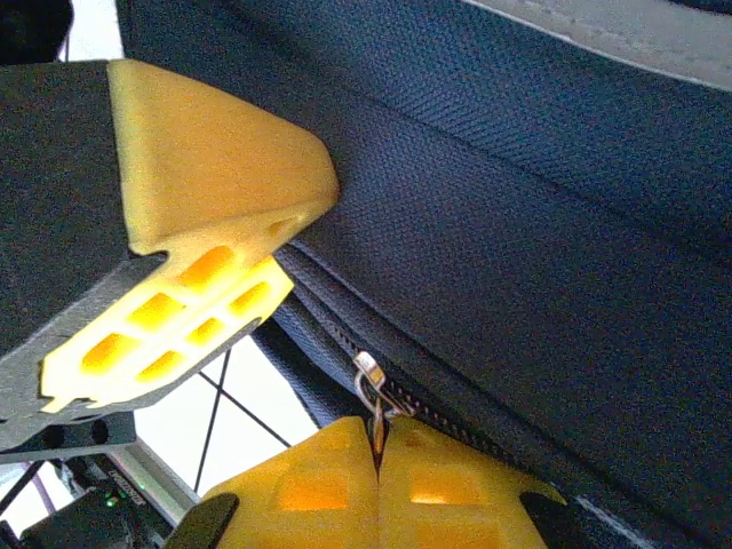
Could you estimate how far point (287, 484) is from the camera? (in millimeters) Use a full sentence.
Relative to the camera, point (287, 484) sits at a depth of 69mm.
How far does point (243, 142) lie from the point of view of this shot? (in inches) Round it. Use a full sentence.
Point (243, 142) lies at roughly 3in from the camera.
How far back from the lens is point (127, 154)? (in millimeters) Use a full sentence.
The distance from the camera to point (127, 154) is 66mm.
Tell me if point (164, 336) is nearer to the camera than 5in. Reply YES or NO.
YES
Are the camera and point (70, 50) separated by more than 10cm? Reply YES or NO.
YES
